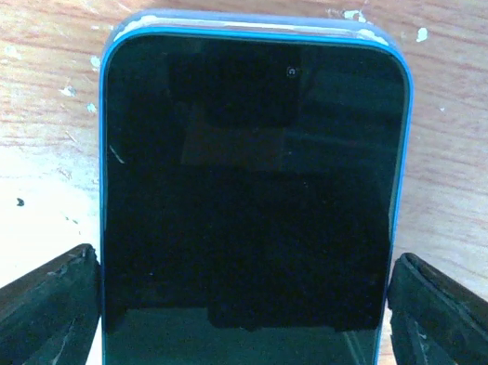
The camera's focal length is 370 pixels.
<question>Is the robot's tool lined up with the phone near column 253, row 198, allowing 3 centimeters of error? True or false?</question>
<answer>true</answer>
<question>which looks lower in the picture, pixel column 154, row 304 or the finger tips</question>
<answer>pixel column 154, row 304</answer>
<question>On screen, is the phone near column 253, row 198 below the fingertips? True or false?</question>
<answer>false</answer>
